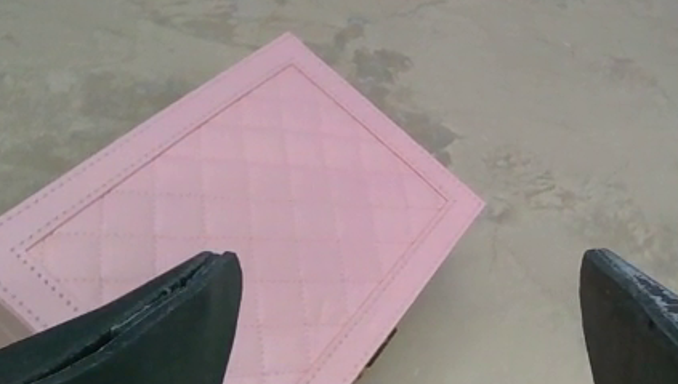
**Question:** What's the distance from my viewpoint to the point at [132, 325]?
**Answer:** Approx. 10.4 cm.

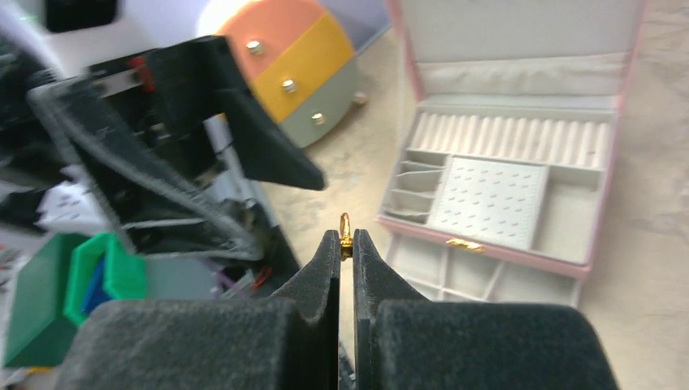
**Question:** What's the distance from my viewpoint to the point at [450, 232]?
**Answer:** Approx. 38.6 cm.

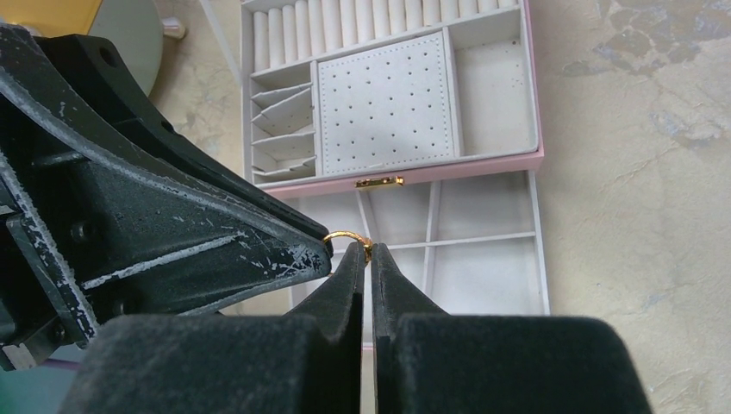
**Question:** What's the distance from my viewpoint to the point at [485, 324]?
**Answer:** Approx. 3.4 cm.

